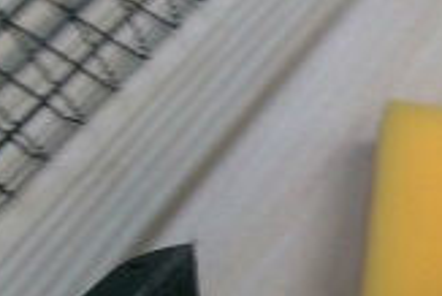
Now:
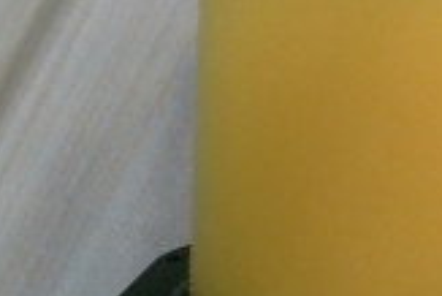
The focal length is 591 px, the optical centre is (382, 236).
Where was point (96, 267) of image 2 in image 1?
[265, 277]
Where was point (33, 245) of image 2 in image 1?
[224, 256]
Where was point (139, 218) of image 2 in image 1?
[298, 249]
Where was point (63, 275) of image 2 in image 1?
[242, 279]
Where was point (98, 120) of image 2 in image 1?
[280, 182]
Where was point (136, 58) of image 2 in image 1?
[310, 147]
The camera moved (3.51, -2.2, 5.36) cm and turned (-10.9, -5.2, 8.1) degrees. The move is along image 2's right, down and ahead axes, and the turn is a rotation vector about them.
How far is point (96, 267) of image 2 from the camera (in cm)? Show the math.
In image 1: (265, 277)
Lens distortion: small
With the camera's turn undone = (265, 277) rotated by (10.9, 5.2, -8.1) degrees = (319, 177)
Shift in x = 319 − 96 = 223 px
Pixels from centre = 319 − 382 = -63 px
Depth = (focal length × move right − pixels from centre × move ahead) ÷ shift = (591 × 3.51 − (-63) × 5.36) ÷ 223 = (2074.41 − (-337.68)) ÷ 223 = 2412.09 ÷ 223 = 10.8 cm
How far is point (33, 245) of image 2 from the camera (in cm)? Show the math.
In image 1: (224, 256)
Lens distortion: small
With the camera's turn undone = (224, 256) rotated by (10.9, 5.2, -8.1) degrees = (276, 162)
Shift in x = 276 − 33 = 243 px
Pixels from centre = 276 − 382 = -106 px
Depth = (focal length × move right − pixels from centre × move ahead) ÷ shift = (591 × 3.51 − (-106) × 5.36) ÷ 243 = (2074.41 − (-568.16)) ÷ 243 = 2642.57 ÷ 243 = 10.9 cm
